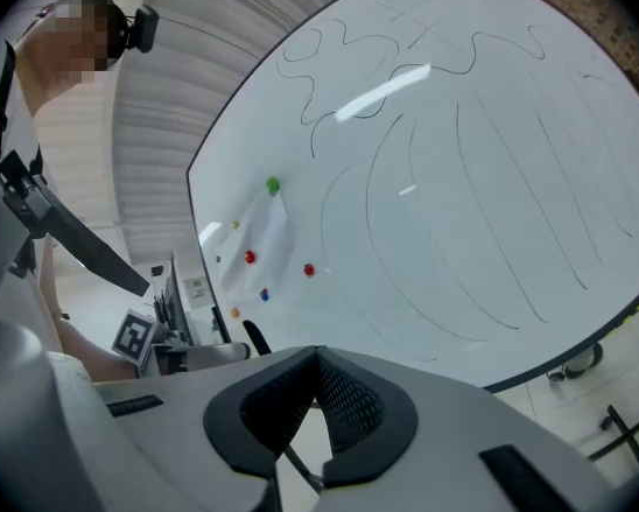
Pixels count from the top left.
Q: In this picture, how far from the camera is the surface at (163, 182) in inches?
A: ~68.6 inches.
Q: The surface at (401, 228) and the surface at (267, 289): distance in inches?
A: ~11.6 inches.
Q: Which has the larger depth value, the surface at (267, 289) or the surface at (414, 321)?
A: The surface at (267, 289).
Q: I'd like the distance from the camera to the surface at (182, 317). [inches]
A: ~42.7 inches.
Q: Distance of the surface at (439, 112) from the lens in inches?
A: ~6.9 inches.
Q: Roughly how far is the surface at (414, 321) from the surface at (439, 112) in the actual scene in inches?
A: ~11.7 inches.
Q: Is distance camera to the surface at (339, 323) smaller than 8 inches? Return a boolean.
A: False
